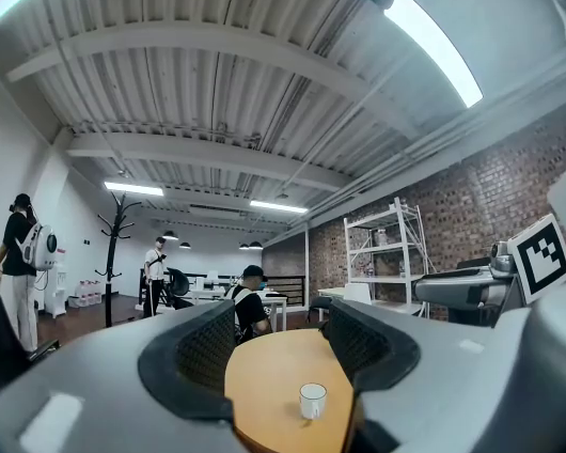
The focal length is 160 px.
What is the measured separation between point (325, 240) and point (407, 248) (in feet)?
7.858

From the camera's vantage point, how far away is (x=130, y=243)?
12.155 ft

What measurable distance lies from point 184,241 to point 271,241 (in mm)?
2864

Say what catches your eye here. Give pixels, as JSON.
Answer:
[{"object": "white cup", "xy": [312, 401]}]

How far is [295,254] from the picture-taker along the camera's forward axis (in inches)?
198.67

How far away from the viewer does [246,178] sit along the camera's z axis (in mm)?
3116

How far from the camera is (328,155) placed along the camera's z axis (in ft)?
7.882

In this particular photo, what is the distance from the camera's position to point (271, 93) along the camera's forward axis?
1.415 m

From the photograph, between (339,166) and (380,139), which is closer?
(380,139)

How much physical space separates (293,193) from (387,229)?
2140 millimetres

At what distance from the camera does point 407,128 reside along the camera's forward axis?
1413mm

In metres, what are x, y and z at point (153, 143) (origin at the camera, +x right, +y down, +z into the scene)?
(-1.806, -1.161, 1.721)

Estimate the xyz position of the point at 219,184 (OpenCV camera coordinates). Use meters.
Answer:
(-1.378, -0.920, 3.288)

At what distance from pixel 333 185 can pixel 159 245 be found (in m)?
3.457

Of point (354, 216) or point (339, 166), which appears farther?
point (354, 216)

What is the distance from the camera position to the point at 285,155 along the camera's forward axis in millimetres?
2450

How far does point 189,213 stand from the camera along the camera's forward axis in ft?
14.807
